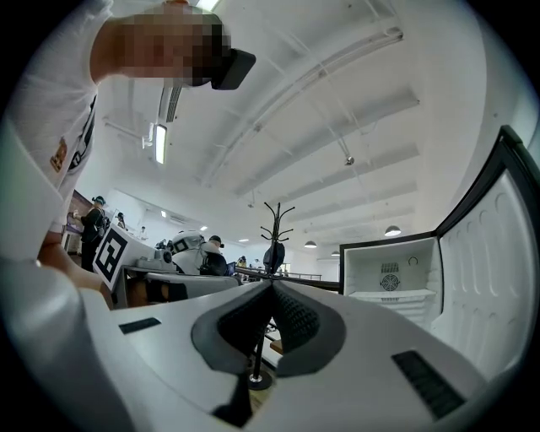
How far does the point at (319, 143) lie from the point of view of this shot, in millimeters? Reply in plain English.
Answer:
The range from the camera to the point at (319, 143) is 2919 mm.
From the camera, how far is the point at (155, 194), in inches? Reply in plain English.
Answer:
The point at (155, 194) appears at a camera distance of 173.9 in.
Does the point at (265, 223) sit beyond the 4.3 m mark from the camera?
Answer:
yep
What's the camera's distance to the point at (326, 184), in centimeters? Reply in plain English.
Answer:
The camera sees the point at (326, 184) at a depth of 408.3 cm.
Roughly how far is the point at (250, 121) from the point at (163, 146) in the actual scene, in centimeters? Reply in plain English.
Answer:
The direct distance between the point at (250, 121) and the point at (163, 146) works out to 227.6 cm.
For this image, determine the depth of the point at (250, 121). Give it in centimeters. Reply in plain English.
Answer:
The estimated depth of the point at (250, 121) from the camera is 256.1 cm.
